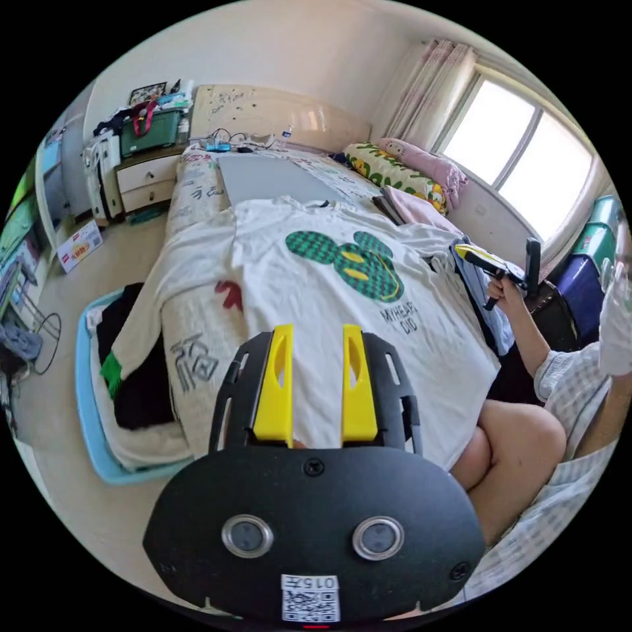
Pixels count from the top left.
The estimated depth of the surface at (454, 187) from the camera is 1005 mm.
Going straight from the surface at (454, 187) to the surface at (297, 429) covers 1832 mm.
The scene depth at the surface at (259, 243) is 336 mm.
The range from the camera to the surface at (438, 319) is 376 mm.
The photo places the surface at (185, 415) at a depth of 174 mm.
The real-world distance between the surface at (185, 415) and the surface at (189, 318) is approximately 131 mm.
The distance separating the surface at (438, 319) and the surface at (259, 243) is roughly 425 mm.
